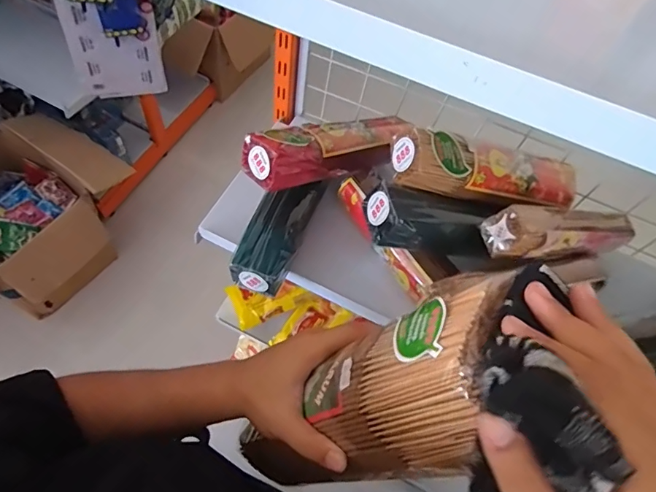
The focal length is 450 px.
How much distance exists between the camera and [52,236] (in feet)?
4.028

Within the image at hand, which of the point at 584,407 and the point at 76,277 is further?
the point at 76,277

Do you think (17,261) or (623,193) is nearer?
(623,193)

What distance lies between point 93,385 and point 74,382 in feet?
0.058

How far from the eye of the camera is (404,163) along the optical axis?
533 mm

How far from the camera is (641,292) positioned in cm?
72.5

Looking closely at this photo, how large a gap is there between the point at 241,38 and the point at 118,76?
0.650 meters

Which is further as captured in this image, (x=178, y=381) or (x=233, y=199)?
(x=233, y=199)

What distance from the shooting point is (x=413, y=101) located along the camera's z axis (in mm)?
685

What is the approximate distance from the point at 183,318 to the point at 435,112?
1355 mm

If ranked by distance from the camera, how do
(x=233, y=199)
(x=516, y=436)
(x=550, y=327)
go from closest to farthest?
1. (x=516, y=436)
2. (x=550, y=327)
3. (x=233, y=199)

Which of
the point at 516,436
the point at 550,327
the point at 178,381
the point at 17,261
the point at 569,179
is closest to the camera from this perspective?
the point at 516,436

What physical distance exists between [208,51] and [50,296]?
1059 millimetres

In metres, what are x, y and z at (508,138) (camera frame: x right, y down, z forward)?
(0.259, -0.156, 0.667)

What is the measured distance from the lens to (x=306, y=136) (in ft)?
1.884

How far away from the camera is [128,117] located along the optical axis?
177.1cm

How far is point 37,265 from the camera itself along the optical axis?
4.030 ft

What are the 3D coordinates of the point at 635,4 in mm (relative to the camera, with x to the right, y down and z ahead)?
(262, -207, 401)

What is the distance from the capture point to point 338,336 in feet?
1.145

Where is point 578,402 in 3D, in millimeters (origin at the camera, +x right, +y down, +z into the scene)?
(84, 53, 158)

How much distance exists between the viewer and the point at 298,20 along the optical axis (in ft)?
0.966

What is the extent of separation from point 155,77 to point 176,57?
0.889 feet

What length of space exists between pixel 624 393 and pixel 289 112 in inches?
26.78
